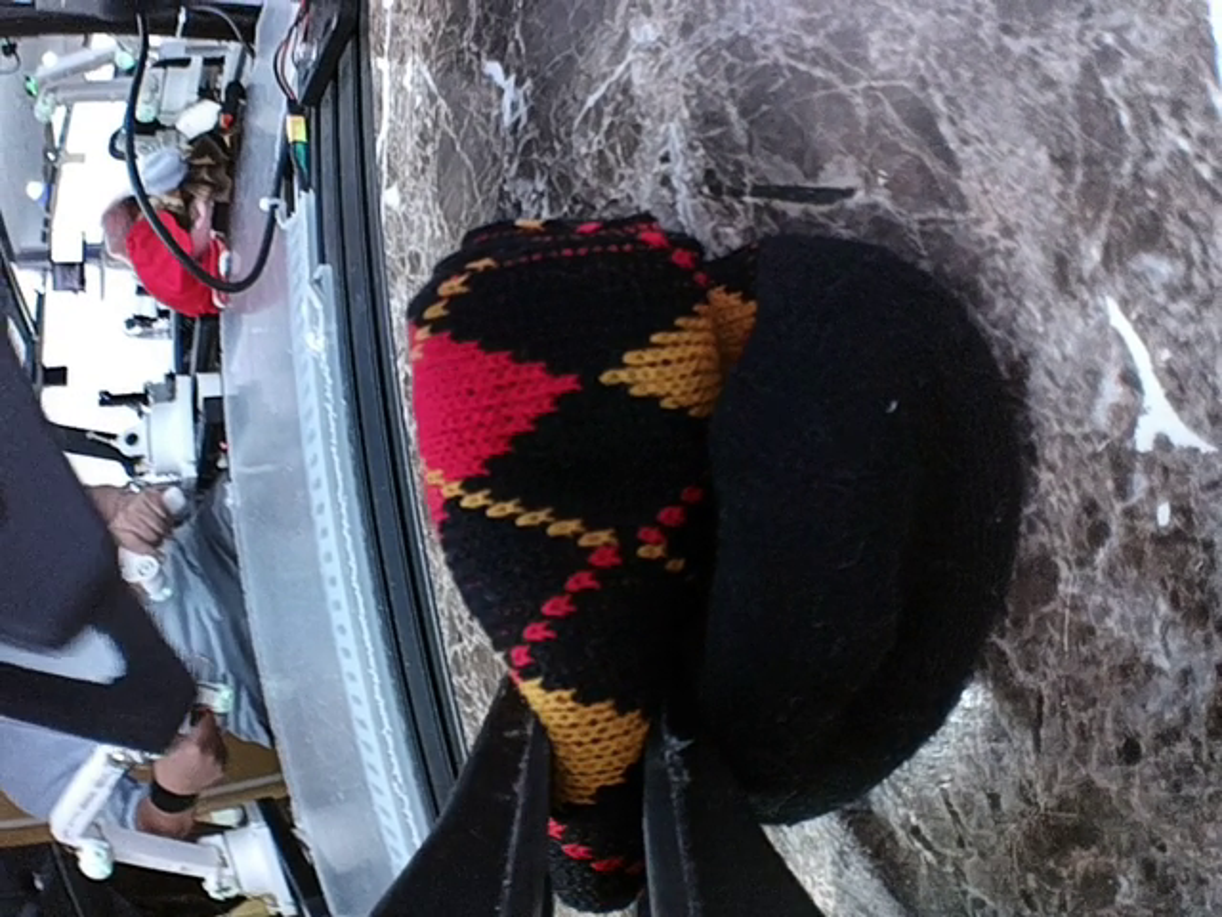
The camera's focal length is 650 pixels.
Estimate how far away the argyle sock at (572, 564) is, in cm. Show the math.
Physical size ≈ 2.9 cm
Edge pixels: (453, 571), (708, 557)
Size in the image = sqrt((708 - 453)^2 + (571 - 557)^2) = 255 px
Distance = focal length * physical size / size in the image = 650 * 2.9 / 255 = 7.4 cm
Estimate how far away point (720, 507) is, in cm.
6.9
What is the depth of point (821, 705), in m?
0.06
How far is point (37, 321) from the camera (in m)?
2.27
